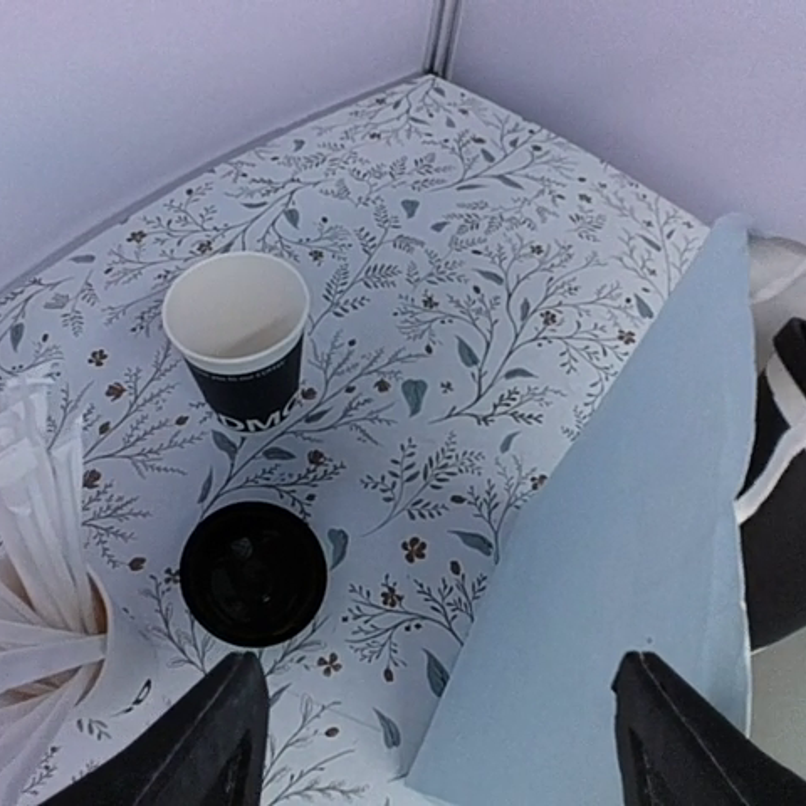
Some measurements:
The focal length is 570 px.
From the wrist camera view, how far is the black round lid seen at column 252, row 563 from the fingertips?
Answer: 10.8 in
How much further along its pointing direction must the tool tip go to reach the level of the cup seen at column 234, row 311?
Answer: 11.1 in
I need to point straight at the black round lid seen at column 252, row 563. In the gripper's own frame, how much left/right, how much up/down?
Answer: 4.7 in left / 6.0 in down
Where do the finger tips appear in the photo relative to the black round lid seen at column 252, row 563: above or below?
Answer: Below
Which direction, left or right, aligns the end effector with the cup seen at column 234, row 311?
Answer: Left
